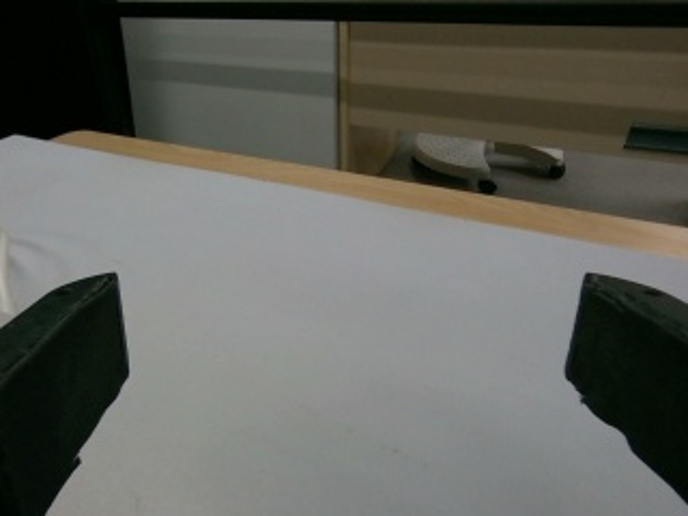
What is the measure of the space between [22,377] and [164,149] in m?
0.591

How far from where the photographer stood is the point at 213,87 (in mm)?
1569

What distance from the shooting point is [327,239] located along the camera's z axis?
377mm

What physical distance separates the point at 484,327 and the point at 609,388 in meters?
0.210

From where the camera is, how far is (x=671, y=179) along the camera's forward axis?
187.3 cm

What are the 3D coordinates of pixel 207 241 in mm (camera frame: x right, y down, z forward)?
(-112, -13, 374)

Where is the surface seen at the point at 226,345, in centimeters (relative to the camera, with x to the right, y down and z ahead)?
(-7.1, 5.2, 27.6)

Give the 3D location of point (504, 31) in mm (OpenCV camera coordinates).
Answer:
(412, -588, 1245)

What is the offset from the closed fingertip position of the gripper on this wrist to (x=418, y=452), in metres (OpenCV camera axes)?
(0.035, 0.084, 0.107)

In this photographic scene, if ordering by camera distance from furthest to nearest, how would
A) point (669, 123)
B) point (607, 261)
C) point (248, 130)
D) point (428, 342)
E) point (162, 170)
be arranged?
point (248, 130), point (669, 123), point (162, 170), point (607, 261), point (428, 342)

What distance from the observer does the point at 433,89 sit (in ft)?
4.522

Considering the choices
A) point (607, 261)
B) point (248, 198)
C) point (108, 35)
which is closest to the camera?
point (607, 261)

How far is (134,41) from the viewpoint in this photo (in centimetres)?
157.7

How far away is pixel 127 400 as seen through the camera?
0.238 metres

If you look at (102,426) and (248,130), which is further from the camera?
(248,130)

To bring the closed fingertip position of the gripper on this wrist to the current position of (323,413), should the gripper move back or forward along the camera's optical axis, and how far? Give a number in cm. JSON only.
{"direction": "forward", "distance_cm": 12.4}

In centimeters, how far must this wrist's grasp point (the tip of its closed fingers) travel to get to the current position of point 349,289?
21.1

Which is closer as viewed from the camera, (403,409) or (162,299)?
(403,409)

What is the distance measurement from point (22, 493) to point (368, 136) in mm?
1734

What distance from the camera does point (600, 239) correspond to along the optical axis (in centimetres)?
40.8

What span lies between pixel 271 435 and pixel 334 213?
0.228 meters

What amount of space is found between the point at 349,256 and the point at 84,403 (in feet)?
0.944

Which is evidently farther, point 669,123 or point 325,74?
point 325,74

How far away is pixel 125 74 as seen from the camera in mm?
1434

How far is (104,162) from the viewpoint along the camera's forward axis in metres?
0.519

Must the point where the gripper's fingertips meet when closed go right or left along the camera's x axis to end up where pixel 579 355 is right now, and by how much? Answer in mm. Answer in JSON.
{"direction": "right", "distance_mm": 46}

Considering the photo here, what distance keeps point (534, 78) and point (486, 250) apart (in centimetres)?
110.0
